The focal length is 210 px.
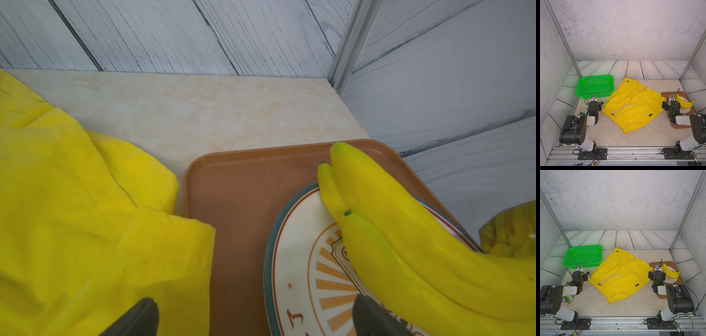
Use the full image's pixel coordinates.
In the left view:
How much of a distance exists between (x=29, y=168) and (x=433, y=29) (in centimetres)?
47.4

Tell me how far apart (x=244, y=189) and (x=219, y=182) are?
27 millimetres

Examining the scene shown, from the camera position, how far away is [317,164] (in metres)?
0.252

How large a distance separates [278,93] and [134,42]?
240 millimetres

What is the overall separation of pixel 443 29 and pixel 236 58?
0.991ft

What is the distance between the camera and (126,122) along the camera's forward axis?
242 millimetres

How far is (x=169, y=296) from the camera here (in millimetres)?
106

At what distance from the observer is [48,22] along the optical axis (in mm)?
279

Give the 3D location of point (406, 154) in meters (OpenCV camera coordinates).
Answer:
(0.218, -0.019, 0.341)

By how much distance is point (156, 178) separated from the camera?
181 mm

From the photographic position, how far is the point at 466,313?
11.8 centimetres

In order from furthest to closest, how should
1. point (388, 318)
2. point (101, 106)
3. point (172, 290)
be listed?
1. point (101, 106)
2. point (172, 290)
3. point (388, 318)

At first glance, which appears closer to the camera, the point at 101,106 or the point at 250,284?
the point at 250,284

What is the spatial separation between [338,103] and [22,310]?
40.3cm

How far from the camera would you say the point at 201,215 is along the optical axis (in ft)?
0.598

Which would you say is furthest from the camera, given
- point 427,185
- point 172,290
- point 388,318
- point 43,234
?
point 427,185

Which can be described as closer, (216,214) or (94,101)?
(216,214)

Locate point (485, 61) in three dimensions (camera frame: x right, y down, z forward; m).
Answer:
(0.252, -0.115, 0.260)

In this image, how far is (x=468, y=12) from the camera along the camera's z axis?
27.2cm

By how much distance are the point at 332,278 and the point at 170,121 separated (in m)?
0.241

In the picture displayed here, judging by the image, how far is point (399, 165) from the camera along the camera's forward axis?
0.274 m

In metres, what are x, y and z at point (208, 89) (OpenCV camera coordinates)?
(-0.093, -0.111, 0.319)
